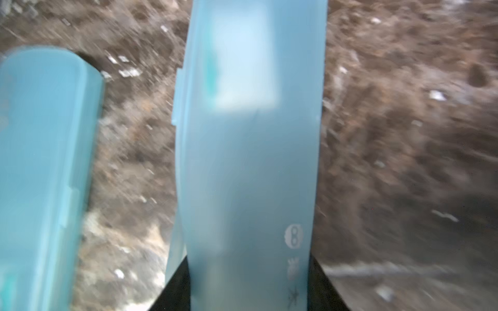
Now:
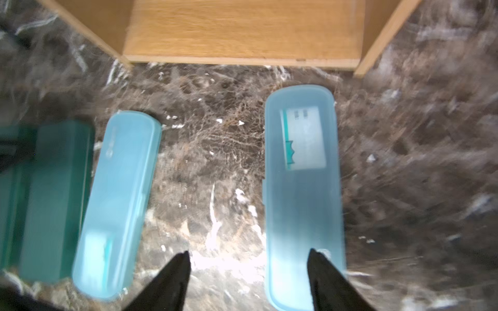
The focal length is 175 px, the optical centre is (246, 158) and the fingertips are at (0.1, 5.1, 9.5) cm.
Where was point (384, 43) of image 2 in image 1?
out of view
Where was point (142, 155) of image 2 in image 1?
[65, 120]
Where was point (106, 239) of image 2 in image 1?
[5, 276]
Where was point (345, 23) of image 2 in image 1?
out of view
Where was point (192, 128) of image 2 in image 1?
[154, 74]
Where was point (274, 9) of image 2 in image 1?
out of view
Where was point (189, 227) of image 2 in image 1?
[161, 233]
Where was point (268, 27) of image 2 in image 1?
out of view
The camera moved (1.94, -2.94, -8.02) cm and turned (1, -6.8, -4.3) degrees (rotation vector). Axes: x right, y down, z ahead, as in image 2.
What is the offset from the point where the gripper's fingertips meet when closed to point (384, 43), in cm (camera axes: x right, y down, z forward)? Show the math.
Same point in image 1: out of view, so can't triangulate
Depth ≈ 15.5 cm
Right of the camera ≈ 12.2 cm
Down from the camera ≈ -9.5 cm
From the fingertips = (right, down, depth) − fingertips = (12.2, -9.5, 15.5) − (0.1, 5.1, 9.5) = (12.1, -14.6, 6.0) cm
Between the fingers? no
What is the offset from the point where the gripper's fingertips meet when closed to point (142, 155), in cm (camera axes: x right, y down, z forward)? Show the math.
Same point in image 1: (65, 120)
Lens distortion: small
With the camera's turn undone = (65, 120) rotated by (-1, 6.8, 4.3) degrees = (107, 116)
Parallax in y = 116 − 155 = -39 px
Pixels from centre = 116 − 158 = -42 px
Depth = (focal length × move down − pixels from centre × move ahead) ÷ parallax = (175 × (-2.94) − (-42) × (-8.02)) ÷ (-39) = (-514.5 − 336.84) ÷ (-39) = -851.34 ÷ (-39) = 21.8 cm
Right of the camera = (x − centre x) × depth ÷ focal length = (142 − 246) × 21.8 ÷ 175 = -13.0 cm
Down from the camera = (y − centre y) × depth ÷ focal length = (155 − 158) × 21.8 ÷ 175 = -0.4 cm
From the fingertips = (right, down, depth) − fingertips = (-13.0, -0.4, 21.8) − (0.1, 5.1, 9.5) = (-13.1, -5.5, 12.3) cm
Between the fingers? no
